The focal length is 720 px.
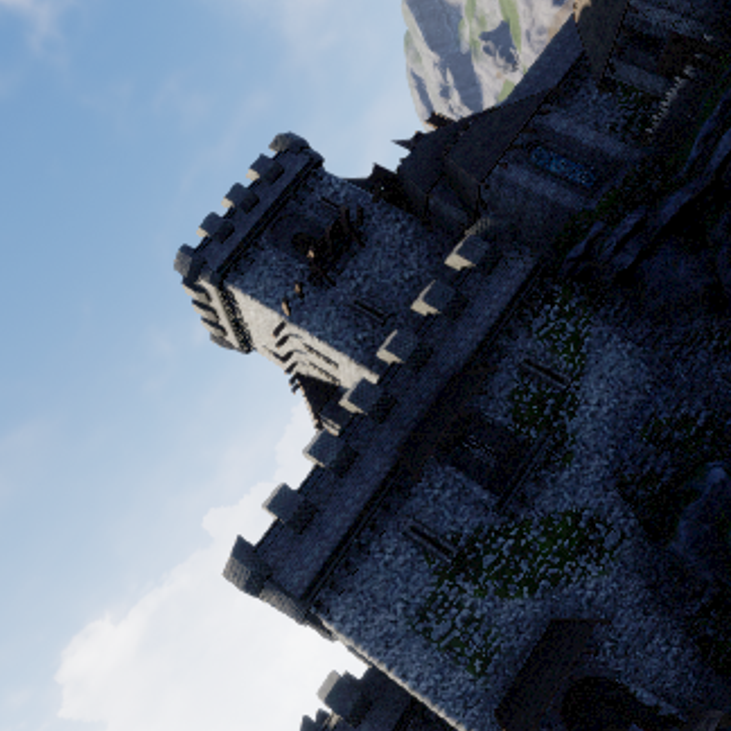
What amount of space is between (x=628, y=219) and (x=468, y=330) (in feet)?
28.8

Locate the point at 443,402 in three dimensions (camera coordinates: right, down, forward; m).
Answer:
(3.26, 1.66, 32.66)

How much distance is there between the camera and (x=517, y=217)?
38675 millimetres

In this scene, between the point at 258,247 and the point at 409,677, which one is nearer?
the point at 409,677

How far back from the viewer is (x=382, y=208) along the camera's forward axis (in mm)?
44243

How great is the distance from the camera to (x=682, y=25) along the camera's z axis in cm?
3882

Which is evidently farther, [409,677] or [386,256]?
[386,256]

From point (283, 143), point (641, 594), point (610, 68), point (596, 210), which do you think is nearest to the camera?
point (641, 594)

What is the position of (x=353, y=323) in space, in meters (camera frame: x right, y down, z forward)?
(-0.92, -2.36, 41.27)

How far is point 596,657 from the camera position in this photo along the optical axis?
2909cm

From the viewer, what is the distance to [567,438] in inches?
1282

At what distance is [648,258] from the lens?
3482 cm

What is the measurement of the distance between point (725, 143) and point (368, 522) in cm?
2207

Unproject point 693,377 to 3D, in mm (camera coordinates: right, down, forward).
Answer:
(13909, 555, 33147)

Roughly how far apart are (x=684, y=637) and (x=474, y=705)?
333 inches

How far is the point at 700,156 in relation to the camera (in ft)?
112

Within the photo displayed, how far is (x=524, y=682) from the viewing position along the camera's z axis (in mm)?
28561

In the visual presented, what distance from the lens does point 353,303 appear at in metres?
41.4

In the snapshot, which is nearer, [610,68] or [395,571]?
[395,571]

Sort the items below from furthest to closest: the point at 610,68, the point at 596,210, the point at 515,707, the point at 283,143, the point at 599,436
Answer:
the point at 283,143 > the point at 610,68 > the point at 596,210 > the point at 599,436 > the point at 515,707

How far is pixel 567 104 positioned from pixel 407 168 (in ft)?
60.9

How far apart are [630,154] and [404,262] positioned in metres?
12.7

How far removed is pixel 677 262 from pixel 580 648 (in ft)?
56.8
